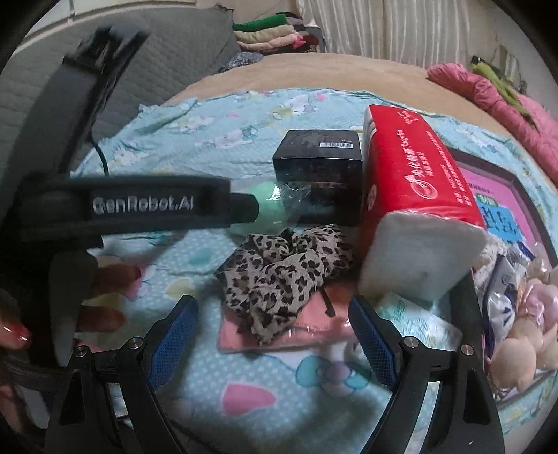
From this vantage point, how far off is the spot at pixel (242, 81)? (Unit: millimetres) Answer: Around 598 millimetres.
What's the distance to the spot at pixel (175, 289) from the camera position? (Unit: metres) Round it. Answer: Around 0.17 metres.
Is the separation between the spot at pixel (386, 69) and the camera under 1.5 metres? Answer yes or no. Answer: Yes.
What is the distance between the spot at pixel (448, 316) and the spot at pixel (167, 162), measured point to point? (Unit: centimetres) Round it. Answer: Around 41 centimetres.
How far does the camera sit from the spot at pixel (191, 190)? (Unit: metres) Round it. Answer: Around 0.07 metres.
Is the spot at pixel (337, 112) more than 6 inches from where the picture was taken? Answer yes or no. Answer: Yes.
